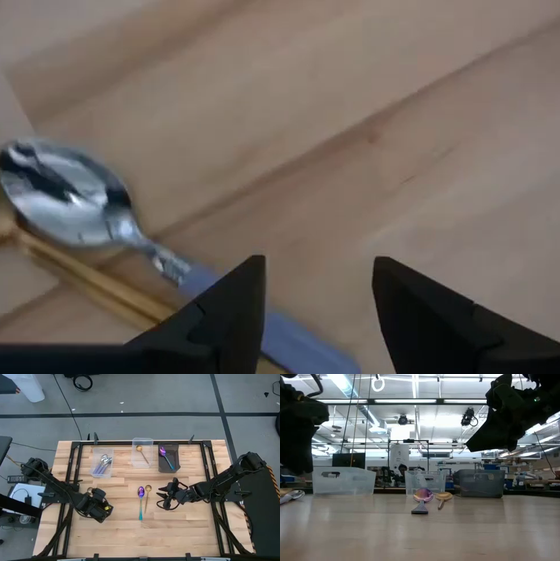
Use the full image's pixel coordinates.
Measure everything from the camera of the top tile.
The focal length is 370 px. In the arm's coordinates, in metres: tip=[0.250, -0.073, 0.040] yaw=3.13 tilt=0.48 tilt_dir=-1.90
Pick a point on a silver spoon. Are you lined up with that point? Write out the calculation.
Silver spoon: pixel (82, 207)
Going straight down, the gripper lands at: (295, 267)
Error right in the image ≈ -0.085 m
Error up in the image ≈ 0.025 m
Image right, in the arm's axes = (cos(yaw), sin(yaw)) = (cos(3.13), sin(3.13)) = (-1.000, 0.012)
Image up, in the arm's axes = (-sin(yaw), cos(yaw)) = (-0.012, -1.000)
Move = error right × image right + error up × image up = -0.085 × (-1.000, 0.012) + 0.025 × (-0.012, -1.000) = (0.085, -0.026) m
Target = tip + move = (0.250, -0.073) + (0.085, -0.026) = (0.335, -0.099) m
Length of the move = √(0.085² + (-0.026)²) = 0.089 m
Lined up (within 0.02 m)? 0.089 ≥ 0.02, so no
